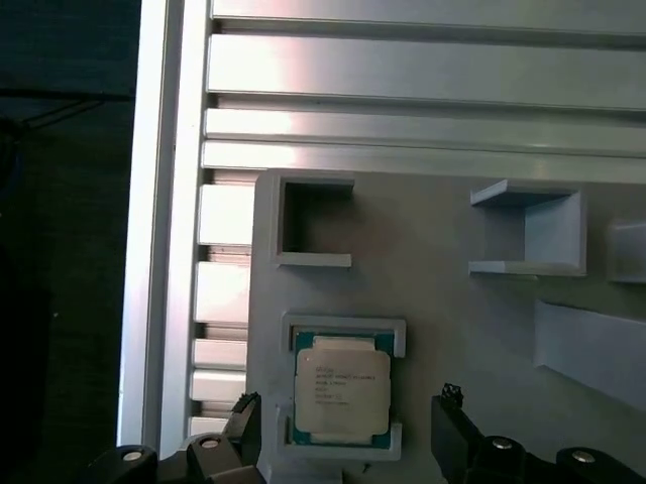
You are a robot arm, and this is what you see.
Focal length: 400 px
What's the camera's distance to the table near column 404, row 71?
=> 20.5 cm
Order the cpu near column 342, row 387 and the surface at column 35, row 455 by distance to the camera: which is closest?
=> the cpu near column 342, row 387
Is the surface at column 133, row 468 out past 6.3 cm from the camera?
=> yes
